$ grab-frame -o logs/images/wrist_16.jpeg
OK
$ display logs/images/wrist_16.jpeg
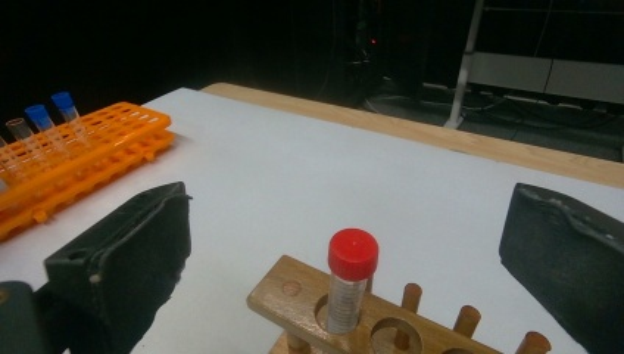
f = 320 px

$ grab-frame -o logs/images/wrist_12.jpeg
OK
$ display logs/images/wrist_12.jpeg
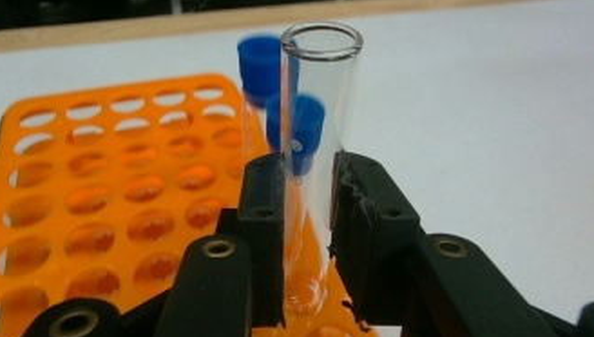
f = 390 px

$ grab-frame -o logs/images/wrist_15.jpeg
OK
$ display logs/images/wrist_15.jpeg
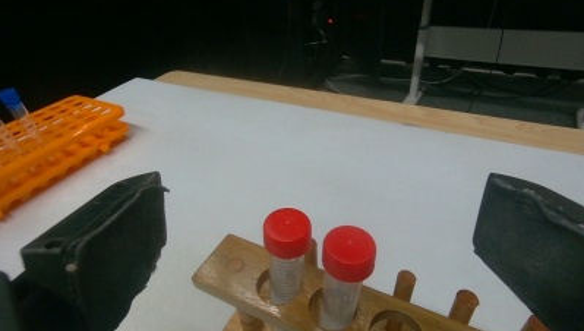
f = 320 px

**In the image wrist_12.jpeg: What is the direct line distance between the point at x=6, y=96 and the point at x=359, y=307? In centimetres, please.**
31.7 cm

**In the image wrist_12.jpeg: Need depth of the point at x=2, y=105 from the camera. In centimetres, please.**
27.5 cm

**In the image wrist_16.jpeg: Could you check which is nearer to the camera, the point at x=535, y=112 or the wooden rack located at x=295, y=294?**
the wooden rack located at x=295, y=294

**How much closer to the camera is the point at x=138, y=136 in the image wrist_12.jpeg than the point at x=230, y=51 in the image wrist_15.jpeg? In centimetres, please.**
146.1 cm

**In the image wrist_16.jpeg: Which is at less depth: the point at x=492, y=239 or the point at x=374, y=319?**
the point at x=374, y=319

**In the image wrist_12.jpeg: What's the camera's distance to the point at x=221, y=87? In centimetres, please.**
23.3 cm

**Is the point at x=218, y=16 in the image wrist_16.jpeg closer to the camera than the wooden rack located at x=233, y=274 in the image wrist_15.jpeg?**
no

